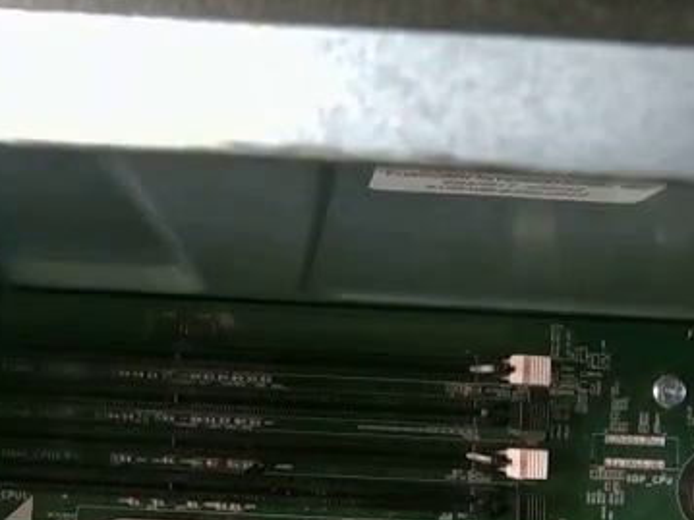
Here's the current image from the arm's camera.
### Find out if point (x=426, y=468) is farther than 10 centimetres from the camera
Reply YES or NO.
YES

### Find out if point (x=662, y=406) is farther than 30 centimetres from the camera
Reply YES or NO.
NO

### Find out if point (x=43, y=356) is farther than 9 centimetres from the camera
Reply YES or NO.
YES

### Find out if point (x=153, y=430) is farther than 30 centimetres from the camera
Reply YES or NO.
NO

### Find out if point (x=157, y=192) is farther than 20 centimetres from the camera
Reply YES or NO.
NO

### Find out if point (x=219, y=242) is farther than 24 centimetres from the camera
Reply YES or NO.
NO

